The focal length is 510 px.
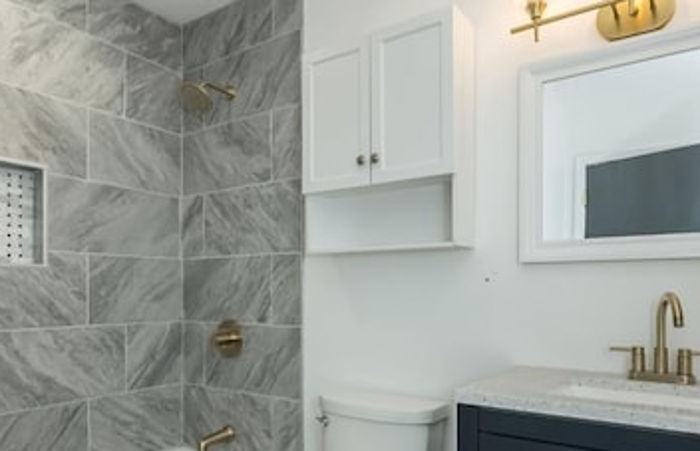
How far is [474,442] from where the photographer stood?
1.14 metres

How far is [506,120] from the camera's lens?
5.55ft

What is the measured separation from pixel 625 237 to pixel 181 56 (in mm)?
2153

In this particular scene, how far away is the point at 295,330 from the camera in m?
2.08

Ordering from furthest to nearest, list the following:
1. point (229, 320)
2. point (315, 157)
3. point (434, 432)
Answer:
point (229, 320), point (315, 157), point (434, 432)

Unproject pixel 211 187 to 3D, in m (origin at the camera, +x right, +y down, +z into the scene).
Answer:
(-0.64, -0.16, 2.43)

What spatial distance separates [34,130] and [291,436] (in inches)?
61.1

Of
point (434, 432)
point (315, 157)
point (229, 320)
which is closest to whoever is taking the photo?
point (434, 432)

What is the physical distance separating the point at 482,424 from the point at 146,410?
1.69m

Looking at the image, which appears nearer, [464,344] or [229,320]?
[464,344]

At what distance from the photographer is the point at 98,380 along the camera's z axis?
2078 millimetres

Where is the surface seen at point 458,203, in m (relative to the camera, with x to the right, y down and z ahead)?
(0.34, -0.06, 1.64)

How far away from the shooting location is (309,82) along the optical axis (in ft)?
6.42

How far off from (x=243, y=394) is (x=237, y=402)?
0.05m

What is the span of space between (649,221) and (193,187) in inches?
75.5

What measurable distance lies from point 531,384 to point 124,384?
173cm

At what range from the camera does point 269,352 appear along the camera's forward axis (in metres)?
2.14

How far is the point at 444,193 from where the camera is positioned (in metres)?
1.80

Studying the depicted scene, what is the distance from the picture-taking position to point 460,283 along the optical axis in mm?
1715

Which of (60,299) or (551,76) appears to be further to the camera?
(60,299)

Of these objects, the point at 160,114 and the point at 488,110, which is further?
the point at 160,114

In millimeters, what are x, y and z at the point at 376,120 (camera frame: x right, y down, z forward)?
(91, -336, 1767)

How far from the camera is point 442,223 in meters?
1.80
